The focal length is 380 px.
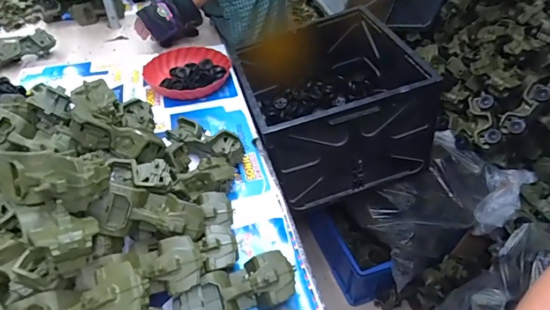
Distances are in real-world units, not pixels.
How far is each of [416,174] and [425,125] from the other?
195mm

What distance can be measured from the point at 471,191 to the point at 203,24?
1030 mm

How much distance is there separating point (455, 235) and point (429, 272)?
0.481ft

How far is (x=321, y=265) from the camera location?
1.421m

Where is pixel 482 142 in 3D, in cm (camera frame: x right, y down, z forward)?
(58.4, -3.5, 105.7)

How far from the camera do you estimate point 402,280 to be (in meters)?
1.153

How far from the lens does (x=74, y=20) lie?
140.3 centimetres

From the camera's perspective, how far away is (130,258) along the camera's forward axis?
0.574m

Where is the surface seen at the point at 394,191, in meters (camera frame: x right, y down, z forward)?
(0.353, 0.108, 1.108)

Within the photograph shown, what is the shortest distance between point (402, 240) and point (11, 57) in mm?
1298

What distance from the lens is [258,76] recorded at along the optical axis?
1.287 m

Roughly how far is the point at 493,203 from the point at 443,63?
1.483ft

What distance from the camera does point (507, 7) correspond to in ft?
4.282

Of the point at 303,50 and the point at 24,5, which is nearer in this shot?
the point at 303,50

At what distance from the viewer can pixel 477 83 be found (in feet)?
3.808

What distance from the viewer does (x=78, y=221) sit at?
49.7 cm

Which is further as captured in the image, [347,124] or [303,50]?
[303,50]

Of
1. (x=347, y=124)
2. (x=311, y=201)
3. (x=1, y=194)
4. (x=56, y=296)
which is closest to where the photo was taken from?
(x=56, y=296)

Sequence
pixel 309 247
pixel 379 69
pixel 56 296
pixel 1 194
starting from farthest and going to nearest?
1. pixel 309 247
2. pixel 379 69
3. pixel 1 194
4. pixel 56 296

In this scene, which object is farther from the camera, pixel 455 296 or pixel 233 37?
pixel 233 37

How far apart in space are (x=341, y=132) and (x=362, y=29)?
421mm

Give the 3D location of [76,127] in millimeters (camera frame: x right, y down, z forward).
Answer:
(-337, -47, 640)

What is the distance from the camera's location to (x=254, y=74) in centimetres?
127.2
